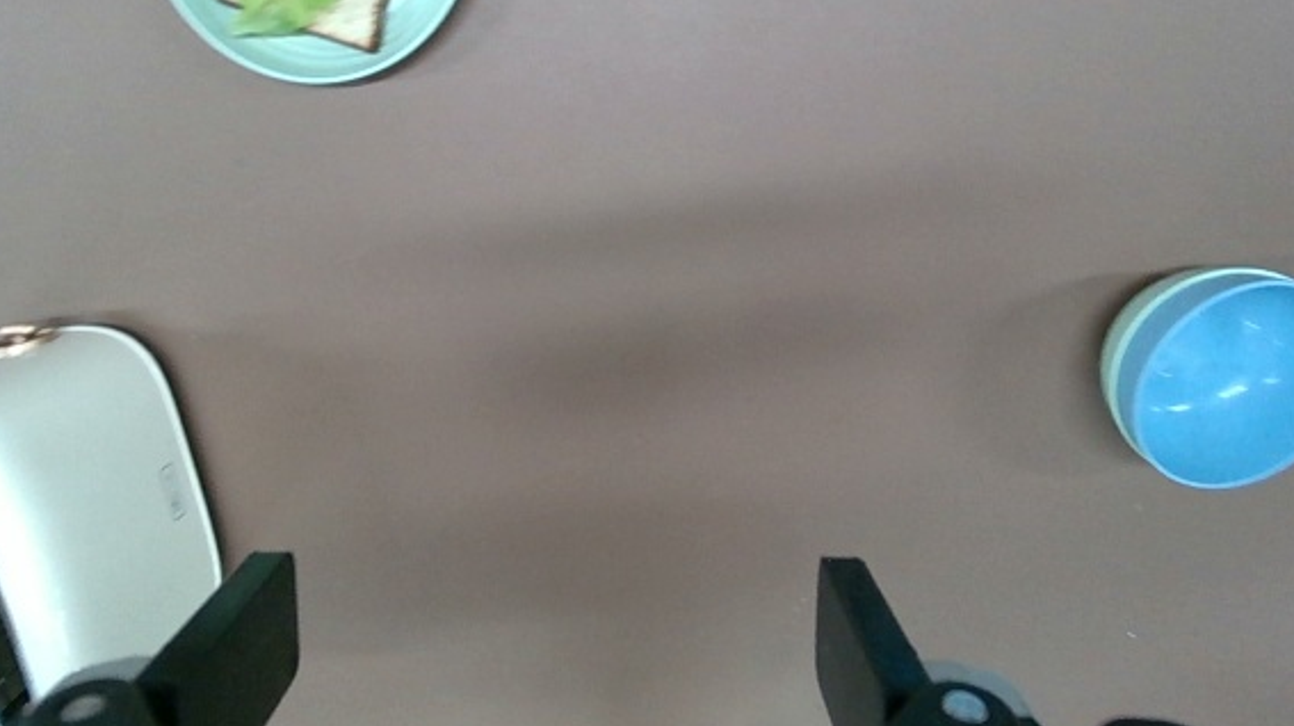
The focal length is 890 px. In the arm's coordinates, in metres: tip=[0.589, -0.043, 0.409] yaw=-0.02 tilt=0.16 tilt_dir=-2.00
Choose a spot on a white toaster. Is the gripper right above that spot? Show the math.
White toaster: at (39, 485)
Going straight down, the gripper lands at: (642, 187)
Offset right in the image ≈ -0.326 m
Offset up in the image ≈ -0.138 m
Image right, in the arm's axes = (cos(yaw), sin(yaw)) = (cos(-0.02), sin(-0.02)) = (1.000, -0.020)
Image up, in the arm's axes = (-sin(yaw), cos(yaw)) = (0.020, 1.000)
Move = offset right · image right + offset up · image up = -0.326 · (1.000, -0.020) + (-0.138) · (0.020, 1.000) = (-0.329, -0.131) m
New position = tip + move = (0.589, -0.043) + (-0.329, -0.131) = (0.260, -0.174) m
Distance to move = √((-0.329)² + (-0.131)²) = 0.354 m
Lined up (within 0.02 m)? 0.354 ≥ 0.02, so no
